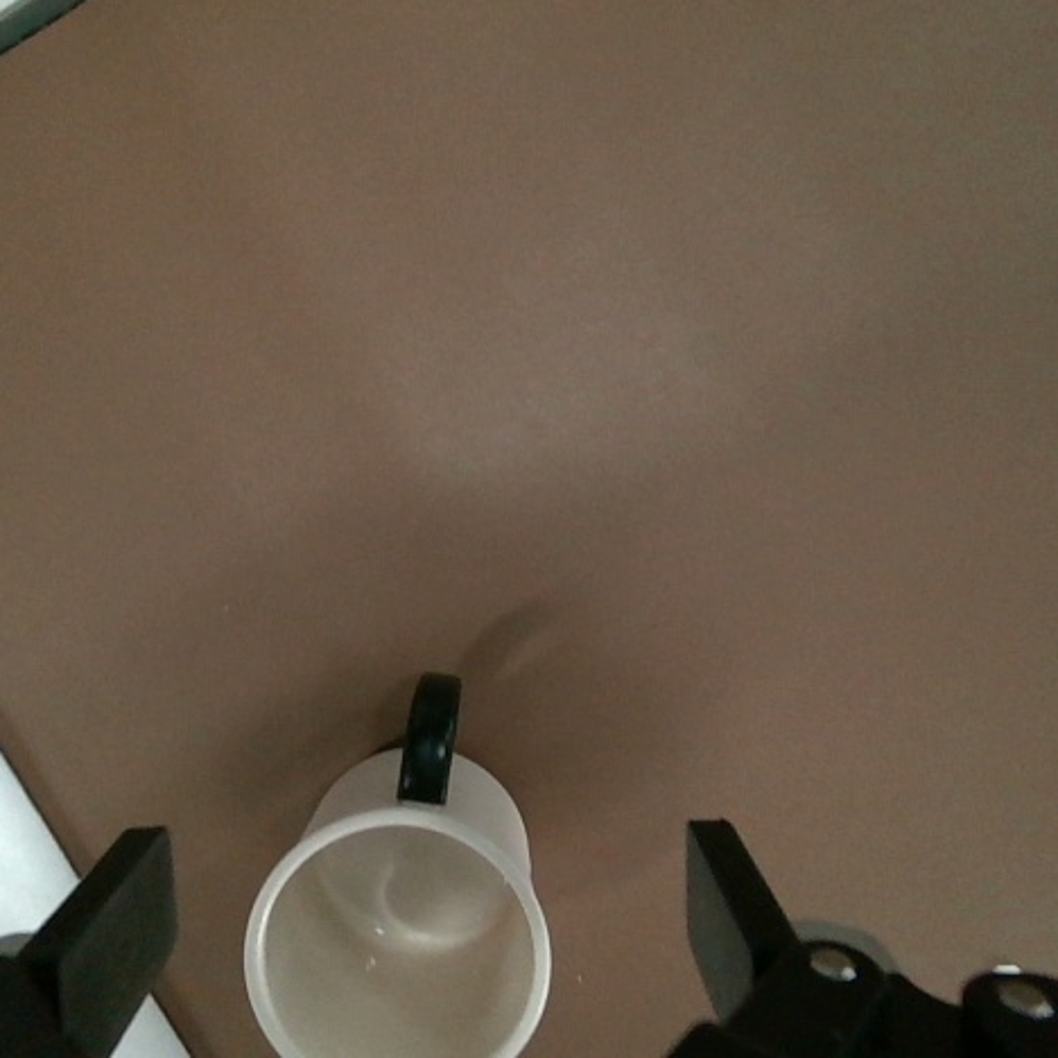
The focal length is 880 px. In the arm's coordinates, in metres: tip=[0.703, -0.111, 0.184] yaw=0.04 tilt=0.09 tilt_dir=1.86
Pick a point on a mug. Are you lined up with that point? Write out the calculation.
Mug: at (401, 934)
Going straight down, the gripper lands at: (468, 652)
Offset right in the picture ≈ -0.031 m
Offset up in the picture ≈ -0.118 m
Picture right, in the arm's axes = (cos(yaw), sin(yaw)) = (cos(0.04), sin(0.04)) = (0.999, 0.040)
Picture up, in the arm's axes = (-sin(yaw), cos(yaw)) = (-0.040, 0.999)
Move = offset right · picture right + offset up · picture up = -0.031 · (0.999, 0.040) + (-0.118) · (-0.040, 0.999) = (-0.026, -0.119) m
New position = tip + move = (0.703, -0.111) + (-0.026, -0.119) = (0.677, -0.230) m
Length of the move = √((-0.026)² + (-0.119)²) = 0.122 m
Lined up (within 0.02 m)? 0.122 ≥ 0.02, so no
